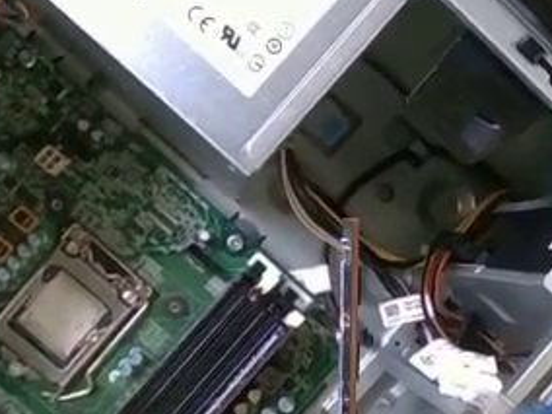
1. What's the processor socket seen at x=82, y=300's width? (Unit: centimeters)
The estimated width of the processor socket seen at x=82, y=300 is 6.7 cm.
